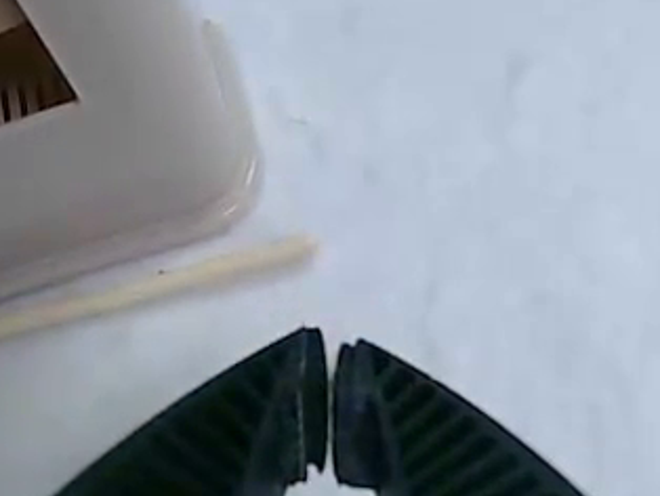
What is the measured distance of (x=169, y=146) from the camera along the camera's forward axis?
0.696 ft

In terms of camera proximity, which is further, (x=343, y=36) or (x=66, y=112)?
(x=343, y=36)

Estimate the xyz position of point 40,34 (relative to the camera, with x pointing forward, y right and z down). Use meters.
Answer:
(0.171, -0.051, -0.038)

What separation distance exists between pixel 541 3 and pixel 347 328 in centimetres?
11.2

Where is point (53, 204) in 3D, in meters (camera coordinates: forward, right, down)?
(0.219, -0.063, -0.010)

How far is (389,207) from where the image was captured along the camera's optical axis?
0.803 feet

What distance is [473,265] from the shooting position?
0.23 meters

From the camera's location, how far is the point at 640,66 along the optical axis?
0.25 meters

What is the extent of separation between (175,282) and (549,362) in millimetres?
94

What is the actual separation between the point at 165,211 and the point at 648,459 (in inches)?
4.93

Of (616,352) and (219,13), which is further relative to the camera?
(219,13)

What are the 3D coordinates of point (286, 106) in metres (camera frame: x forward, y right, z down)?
(0.266, -0.012, -0.040)

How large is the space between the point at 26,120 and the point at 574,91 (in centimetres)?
14.1

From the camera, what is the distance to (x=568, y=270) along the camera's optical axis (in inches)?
8.99

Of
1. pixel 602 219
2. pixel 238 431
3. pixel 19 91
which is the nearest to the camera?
pixel 238 431

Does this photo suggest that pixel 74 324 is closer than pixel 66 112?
No

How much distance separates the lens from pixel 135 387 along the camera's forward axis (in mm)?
231

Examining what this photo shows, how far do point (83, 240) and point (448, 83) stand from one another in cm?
10.6

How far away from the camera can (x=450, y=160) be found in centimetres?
24.9

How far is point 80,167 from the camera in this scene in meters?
0.21

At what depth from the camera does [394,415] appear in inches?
4.76

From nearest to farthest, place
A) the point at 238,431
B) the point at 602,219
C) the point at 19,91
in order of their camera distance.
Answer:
the point at 238,431 → the point at 19,91 → the point at 602,219

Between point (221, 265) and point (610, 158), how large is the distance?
0.337 ft
